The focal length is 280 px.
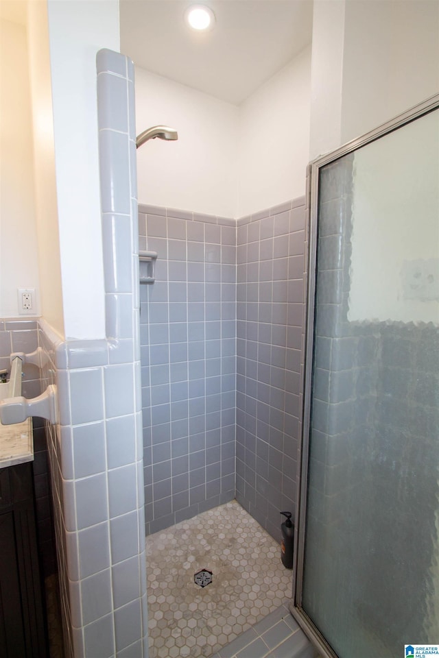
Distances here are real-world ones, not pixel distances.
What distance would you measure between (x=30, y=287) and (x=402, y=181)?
4.90 ft

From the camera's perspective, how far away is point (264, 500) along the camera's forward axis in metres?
1.67

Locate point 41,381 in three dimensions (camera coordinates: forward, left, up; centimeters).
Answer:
(116, 73, -22)

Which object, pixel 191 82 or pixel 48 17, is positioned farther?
pixel 191 82

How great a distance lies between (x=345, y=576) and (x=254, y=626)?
1.53 feet

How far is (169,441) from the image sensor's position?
1.66 metres

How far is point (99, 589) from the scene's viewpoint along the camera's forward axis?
2.05 feet

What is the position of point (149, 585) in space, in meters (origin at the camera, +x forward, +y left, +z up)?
(1.37, 0.34, -1.24)

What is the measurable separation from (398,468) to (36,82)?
61.3 inches

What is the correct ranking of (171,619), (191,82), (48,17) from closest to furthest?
(48,17)
(171,619)
(191,82)

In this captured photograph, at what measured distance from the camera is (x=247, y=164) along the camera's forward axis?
1.70 m

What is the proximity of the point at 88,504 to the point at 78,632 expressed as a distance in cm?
29

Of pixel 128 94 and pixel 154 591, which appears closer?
pixel 128 94

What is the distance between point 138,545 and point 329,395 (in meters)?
0.77

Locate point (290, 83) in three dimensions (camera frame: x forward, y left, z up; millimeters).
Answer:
(1388, -349, 1207)

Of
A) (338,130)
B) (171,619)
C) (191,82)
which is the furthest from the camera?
(191,82)

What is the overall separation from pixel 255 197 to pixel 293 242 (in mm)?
454

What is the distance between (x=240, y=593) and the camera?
1310 millimetres

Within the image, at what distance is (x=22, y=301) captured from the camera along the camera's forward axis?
1.28 meters

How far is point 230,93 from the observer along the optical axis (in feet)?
5.31

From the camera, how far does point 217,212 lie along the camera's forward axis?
1721mm

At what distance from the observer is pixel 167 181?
61.5 inches

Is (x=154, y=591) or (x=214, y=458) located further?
(x=214, y=458)
